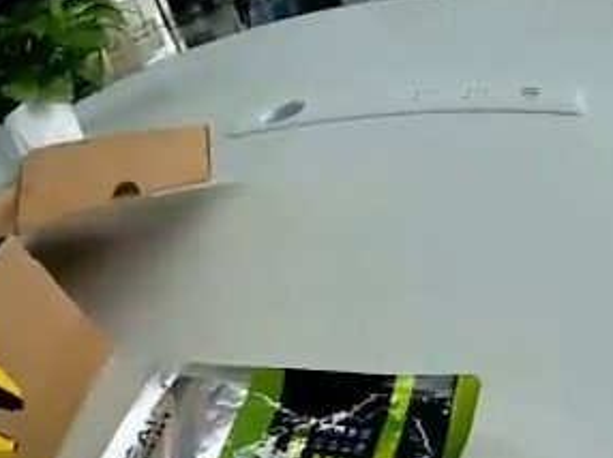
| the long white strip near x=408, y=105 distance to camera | 348mm. |
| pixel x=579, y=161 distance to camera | 231mm. |
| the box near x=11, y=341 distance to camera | 177mm. |
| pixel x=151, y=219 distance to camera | 341mm. |
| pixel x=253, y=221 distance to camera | 281mm. |
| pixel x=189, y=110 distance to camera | 560mm. |
